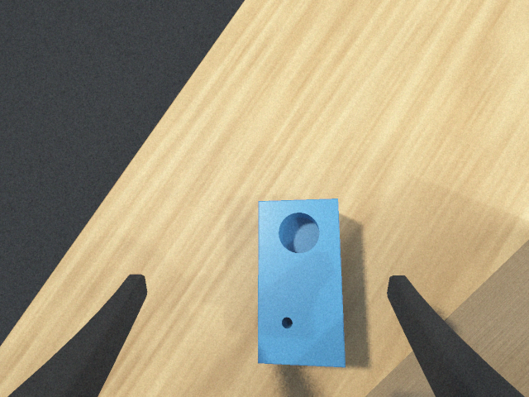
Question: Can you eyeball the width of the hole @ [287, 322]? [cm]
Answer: 0.5 centimeters

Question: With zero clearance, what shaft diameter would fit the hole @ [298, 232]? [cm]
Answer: 2.1 centimeters

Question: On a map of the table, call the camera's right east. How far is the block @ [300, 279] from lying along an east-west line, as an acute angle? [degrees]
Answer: 90 deg

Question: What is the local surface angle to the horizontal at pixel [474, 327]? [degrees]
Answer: 90 deg

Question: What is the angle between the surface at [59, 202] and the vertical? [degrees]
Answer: 90 deg

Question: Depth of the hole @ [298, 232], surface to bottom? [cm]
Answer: 1.7 centimeters

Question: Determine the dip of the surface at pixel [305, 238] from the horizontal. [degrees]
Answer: 0 deg

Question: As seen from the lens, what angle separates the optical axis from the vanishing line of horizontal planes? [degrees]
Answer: 75 deg

